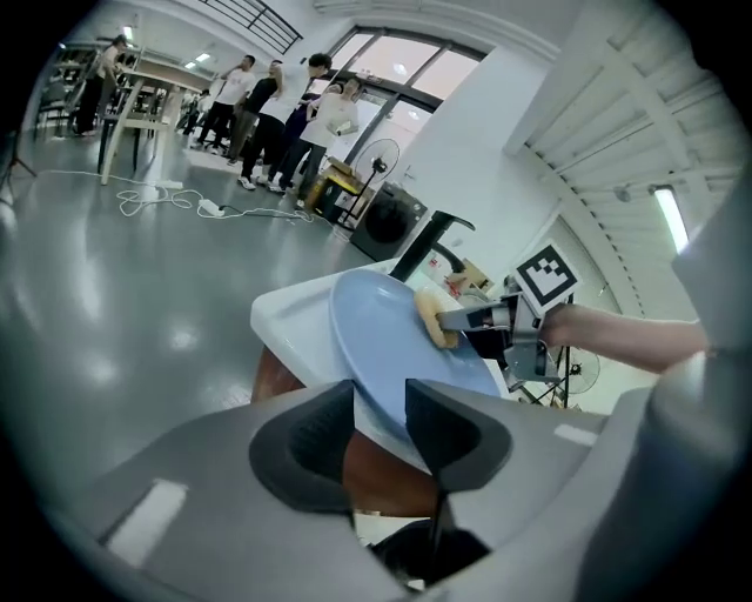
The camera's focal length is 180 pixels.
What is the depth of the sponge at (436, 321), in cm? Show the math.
Physical size ~ 9.7 cm
Edges: (419, 290), (451, 348)
Apparent size = sqrt((451 - 419)**2 + (348 - 290)**2) = 66 px
Distance = focal length * physical size / apparent size = 180 * 9.7 / 66 = 26.5 cm
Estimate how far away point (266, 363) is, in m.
0.18
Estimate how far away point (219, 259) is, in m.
0.71
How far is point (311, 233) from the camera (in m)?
1.61
